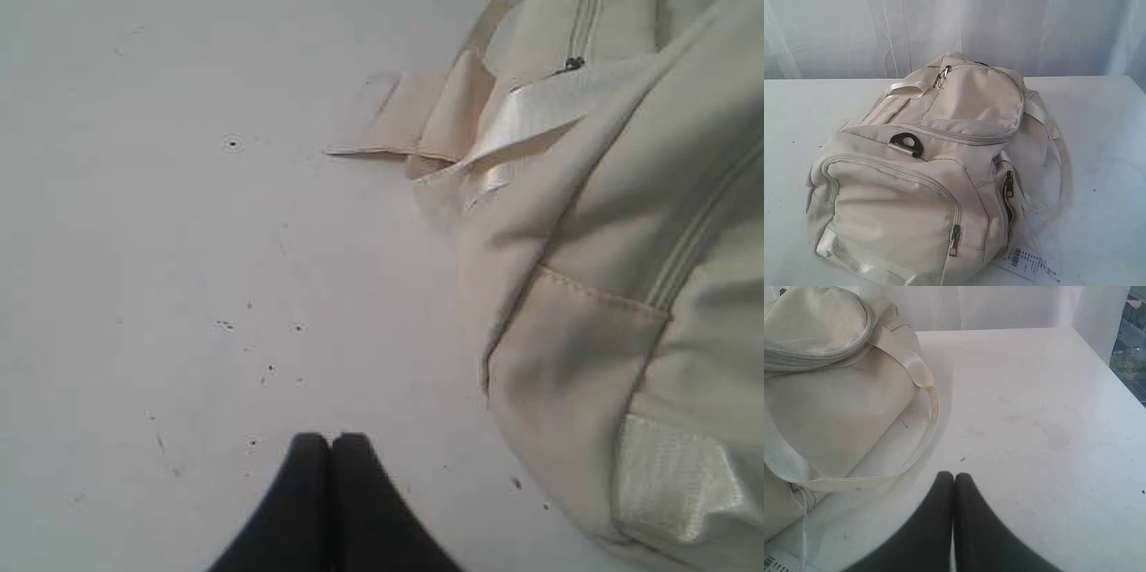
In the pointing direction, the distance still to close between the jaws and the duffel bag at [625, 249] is 102 millimetres.
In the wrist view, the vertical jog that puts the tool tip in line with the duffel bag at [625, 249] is 13 millimetres up.
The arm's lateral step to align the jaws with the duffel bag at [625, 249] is 92 millimetres to the right.
